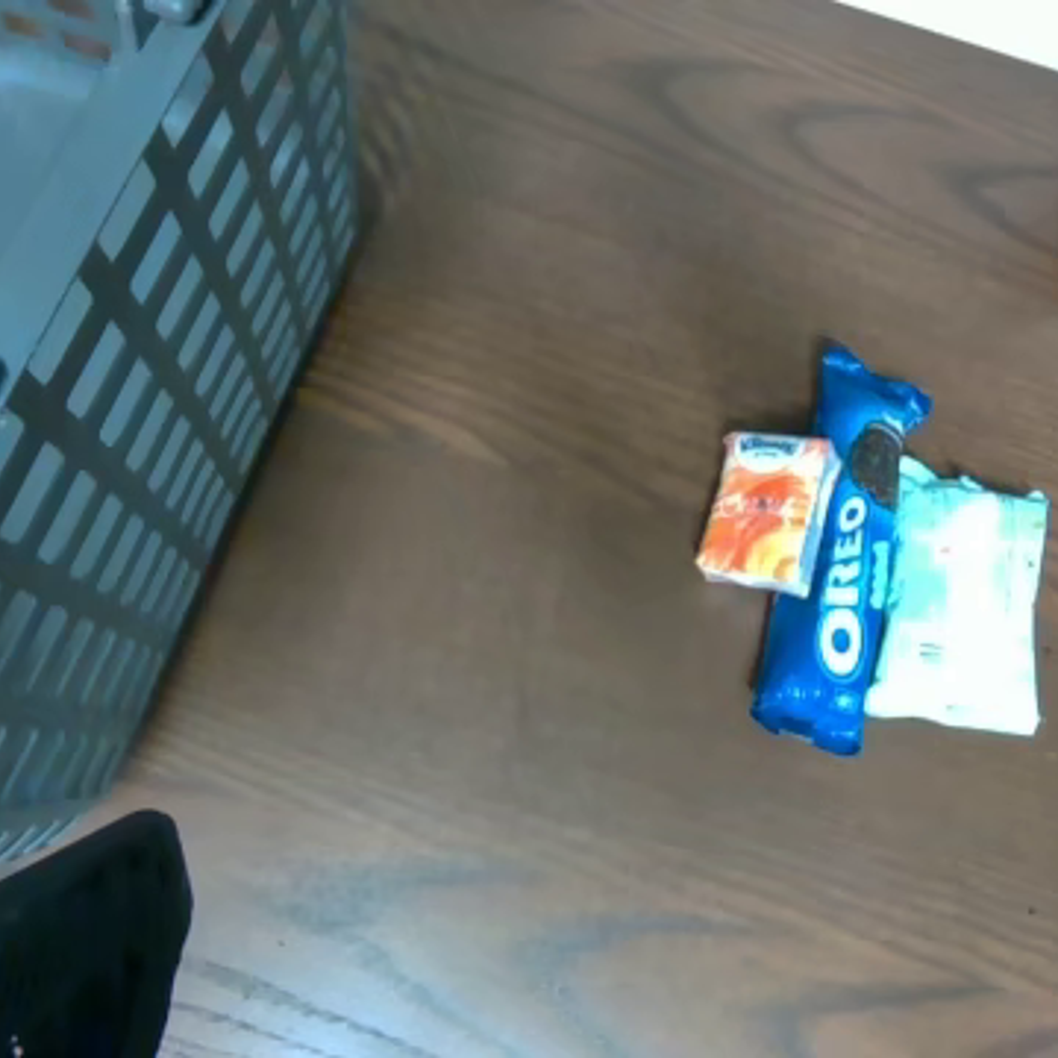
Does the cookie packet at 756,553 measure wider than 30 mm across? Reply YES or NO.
YES
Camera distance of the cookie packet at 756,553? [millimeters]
approx. 442 mm
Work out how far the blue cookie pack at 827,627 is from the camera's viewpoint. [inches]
approx. 17.3 in
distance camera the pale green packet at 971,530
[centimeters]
approx. 45.4 cm
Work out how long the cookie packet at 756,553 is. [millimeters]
approx. 74 mm
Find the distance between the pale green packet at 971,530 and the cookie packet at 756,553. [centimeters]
approx. 10.5 cm
